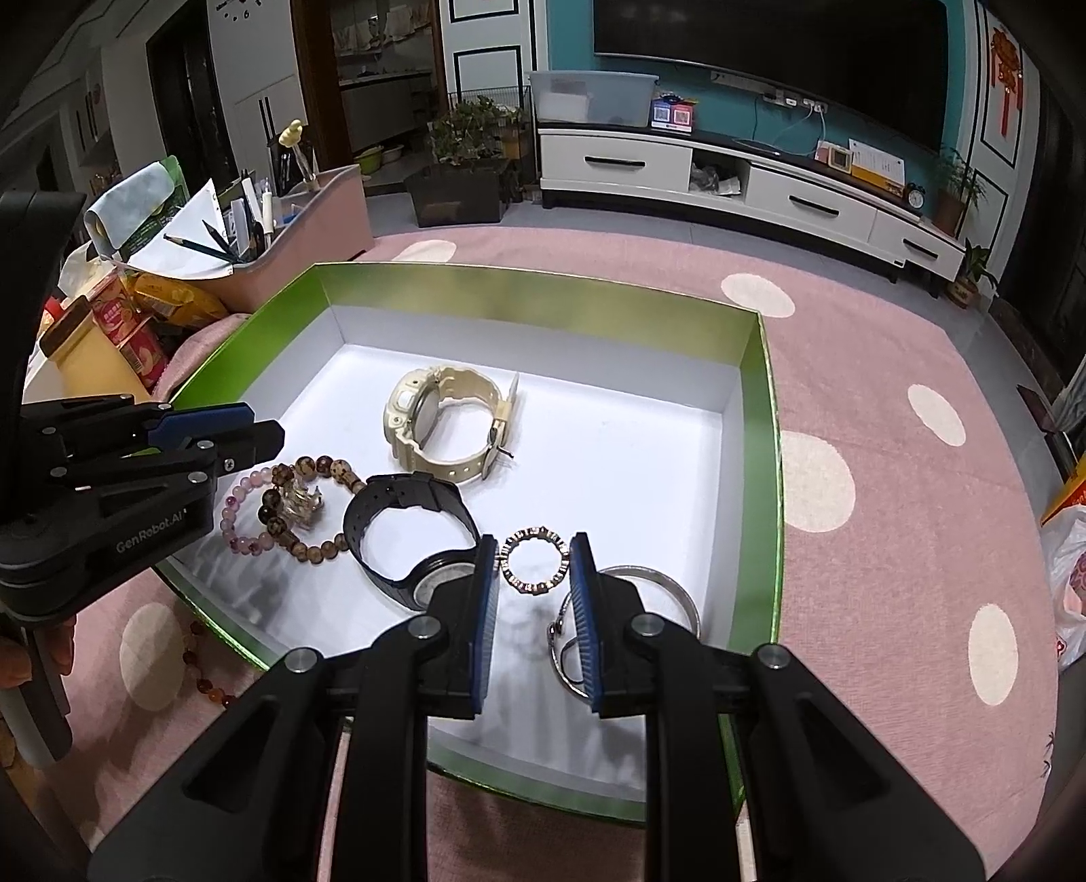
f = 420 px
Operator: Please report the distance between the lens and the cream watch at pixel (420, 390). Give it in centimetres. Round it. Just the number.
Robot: 20
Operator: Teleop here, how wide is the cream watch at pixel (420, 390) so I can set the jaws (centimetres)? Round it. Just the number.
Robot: 6
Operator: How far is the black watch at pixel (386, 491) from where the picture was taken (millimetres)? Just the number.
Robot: 193
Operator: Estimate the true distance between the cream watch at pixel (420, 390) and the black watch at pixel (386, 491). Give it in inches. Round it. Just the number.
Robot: 2
